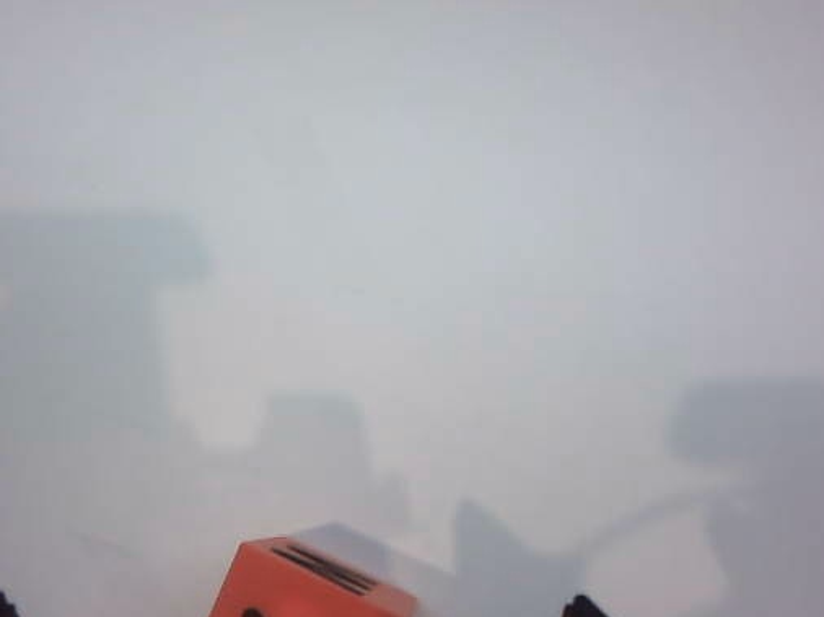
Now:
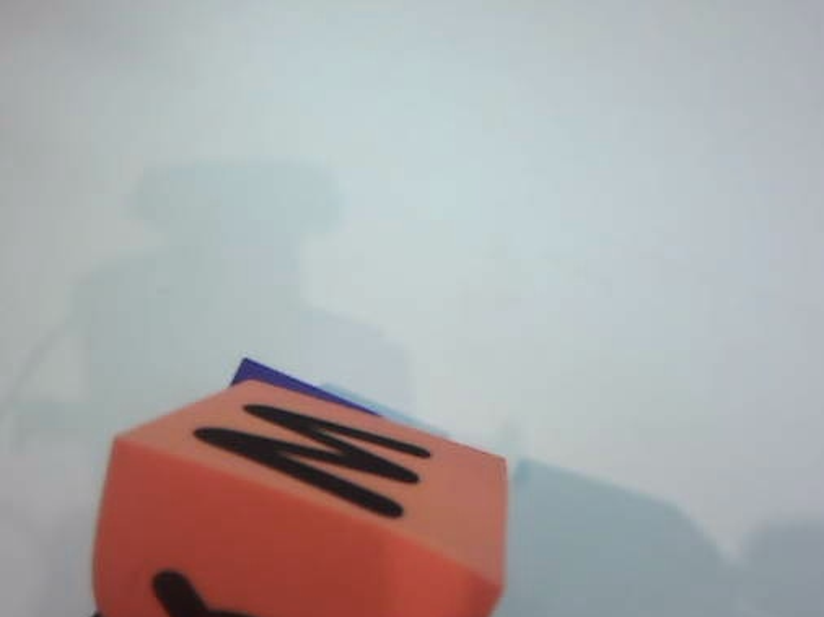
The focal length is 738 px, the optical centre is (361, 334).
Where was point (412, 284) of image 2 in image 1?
out of view
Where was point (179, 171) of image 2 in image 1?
out of view
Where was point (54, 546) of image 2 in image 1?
out of view
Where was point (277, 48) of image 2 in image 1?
out of view
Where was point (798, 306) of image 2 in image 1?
[53, 169]
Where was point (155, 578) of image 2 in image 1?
moved
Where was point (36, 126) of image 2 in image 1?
out of view
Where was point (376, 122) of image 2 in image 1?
out of view
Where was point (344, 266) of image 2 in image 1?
out of view
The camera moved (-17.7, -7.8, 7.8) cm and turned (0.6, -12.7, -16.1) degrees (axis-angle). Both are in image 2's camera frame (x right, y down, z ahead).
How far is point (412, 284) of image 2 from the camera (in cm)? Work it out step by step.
Same point in image 1: out of view, so can't triangulate
Depth by eye ≈ 28.6 cm
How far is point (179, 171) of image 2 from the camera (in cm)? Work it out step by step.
Same point in image 1: out of view, so can't triangulate
Depth by eye ≈ 33.4 cm
